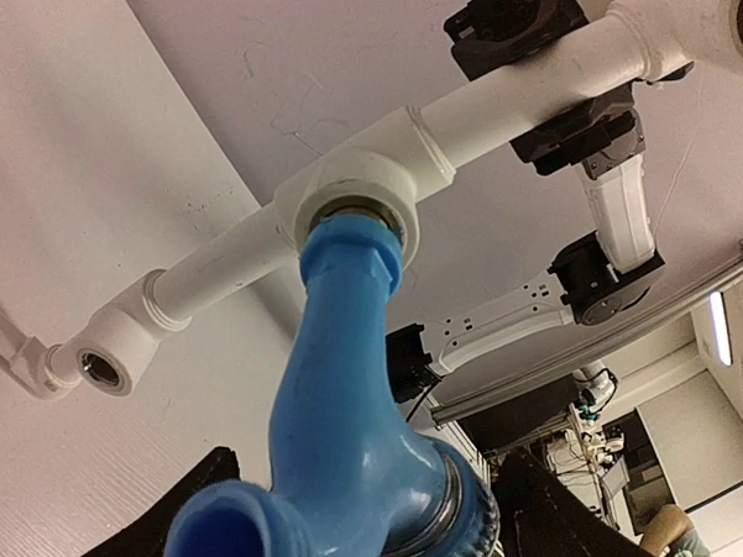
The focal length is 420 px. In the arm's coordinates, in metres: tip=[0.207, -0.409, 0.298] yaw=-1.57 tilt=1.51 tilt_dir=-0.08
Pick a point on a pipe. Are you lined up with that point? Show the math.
Pipe: pixel (366, 488)
Going straight down, the gripper lands at: (35, 533)
Gap right in the image ≈ -0.023 m (as if seen from straight overhead; perspective puts the point's pixel right of the landing spot)
Gap up in the image ≈ -0.020 m (as if seen from straight overhead; perspective puts the point's pixel above the landing spot)
Image right, in the arm's axes = (cos(yaw), sin(yaw)) = (cos(-1.57), sin(-1.57)) = (0.001, -1.000)
Image up, in the arm's axes = (-sin(yaw), cos(yaw)) = (1.000, 0.001)
Move = gap right × image right + gap up × image up = -0.023 × (0.001, -1.000) + (-0.020) × (1.000, 0.001) = (-0.020, 0.023) m
Target = tip + move = (0.207, -0.409) + (-0.020, 0.023) = (0.187, -0.386) m
Distance to move = √((-0.020)² + 0.023²) = 0.030 m
Lined up (within 0.02 m)? 0.030 ≥ 0.02, so no
